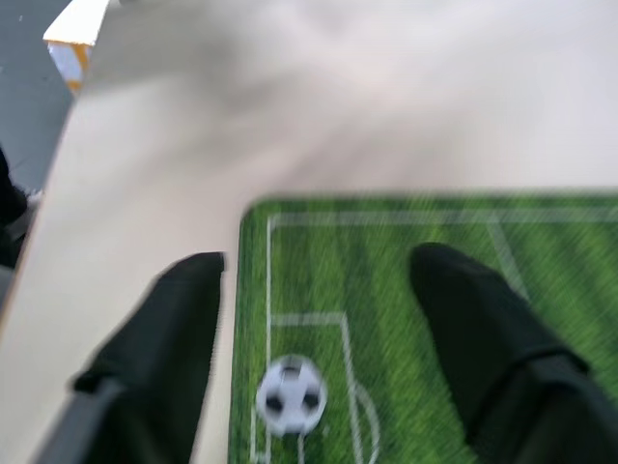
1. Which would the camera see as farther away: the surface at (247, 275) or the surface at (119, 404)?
surface at (247, 275)
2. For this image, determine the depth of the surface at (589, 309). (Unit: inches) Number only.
7
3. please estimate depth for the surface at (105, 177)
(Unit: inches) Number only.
8
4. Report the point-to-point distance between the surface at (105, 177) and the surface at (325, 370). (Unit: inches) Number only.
6
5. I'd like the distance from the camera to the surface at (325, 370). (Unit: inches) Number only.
6
